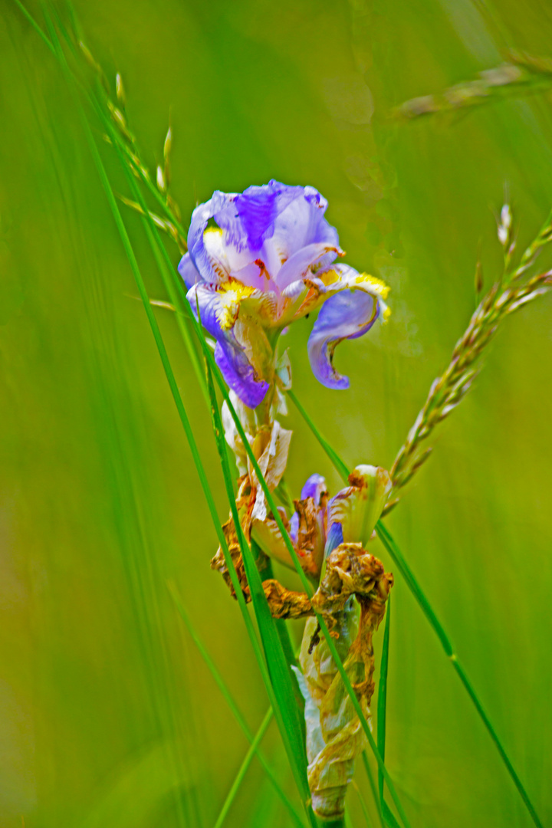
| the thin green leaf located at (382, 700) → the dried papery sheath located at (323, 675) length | 23 mm |
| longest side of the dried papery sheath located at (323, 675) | 86 mm |
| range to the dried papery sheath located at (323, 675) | 215 mm |
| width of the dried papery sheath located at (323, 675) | 23 mm |
